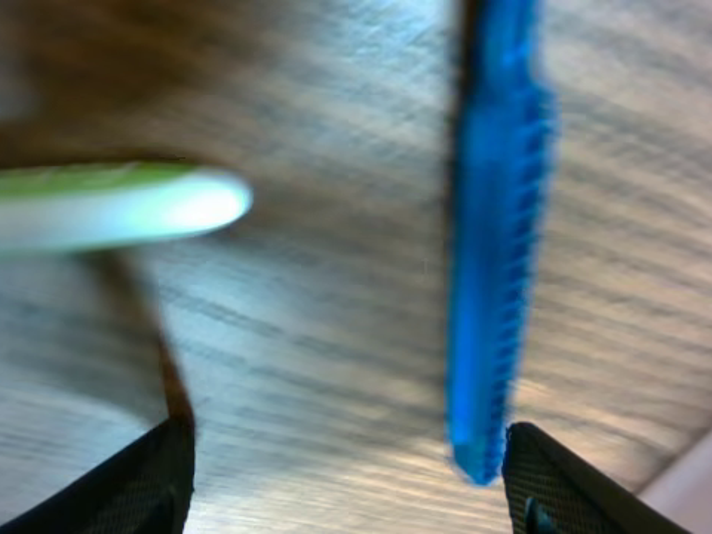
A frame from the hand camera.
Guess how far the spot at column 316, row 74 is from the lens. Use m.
0.066 metres
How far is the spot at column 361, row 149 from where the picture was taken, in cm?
7.3 centimetres
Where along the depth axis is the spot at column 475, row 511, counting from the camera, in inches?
5.5 inches
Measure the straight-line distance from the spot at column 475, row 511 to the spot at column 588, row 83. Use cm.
11.9 centimetres
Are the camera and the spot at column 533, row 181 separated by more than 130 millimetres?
no
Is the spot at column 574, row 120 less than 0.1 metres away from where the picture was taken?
yes
